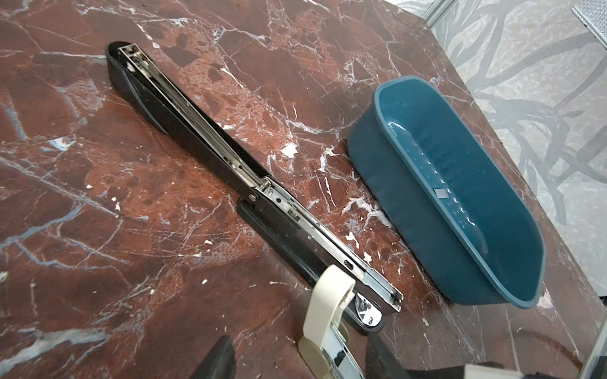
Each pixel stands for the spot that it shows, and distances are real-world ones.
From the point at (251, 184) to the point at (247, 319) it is 8.8 cm.
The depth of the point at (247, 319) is 17.9 cm.
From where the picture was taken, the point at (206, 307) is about 17.0 cm away.
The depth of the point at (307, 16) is 40.9 cm.
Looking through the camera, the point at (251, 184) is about 19.8 cm away.
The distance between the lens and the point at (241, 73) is 28.3 cm.
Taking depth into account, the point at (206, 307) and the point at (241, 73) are 21.7 cm apart.
